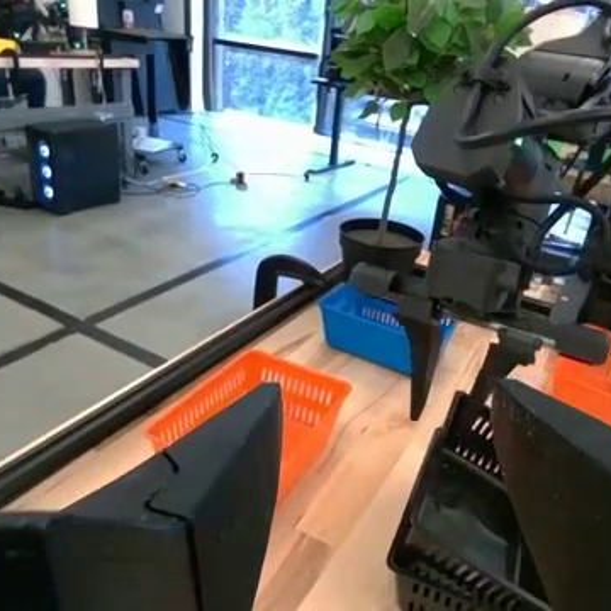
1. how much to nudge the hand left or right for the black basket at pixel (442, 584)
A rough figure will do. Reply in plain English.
Maybe 53 mm to the right.
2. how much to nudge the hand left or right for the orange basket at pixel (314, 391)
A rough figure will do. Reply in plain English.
Maybe 32 mm to the left.
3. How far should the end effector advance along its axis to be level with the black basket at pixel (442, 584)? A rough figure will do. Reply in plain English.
It's 158 mm.
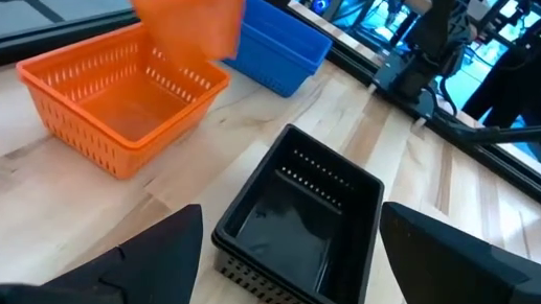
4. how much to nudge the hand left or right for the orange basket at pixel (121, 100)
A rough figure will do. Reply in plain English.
Maybe 154 mm to the left.
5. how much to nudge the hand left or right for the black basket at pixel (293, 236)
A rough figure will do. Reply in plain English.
Maybe 20 mm to the right.
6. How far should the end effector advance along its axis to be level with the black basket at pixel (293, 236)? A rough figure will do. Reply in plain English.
It's 177 mm.
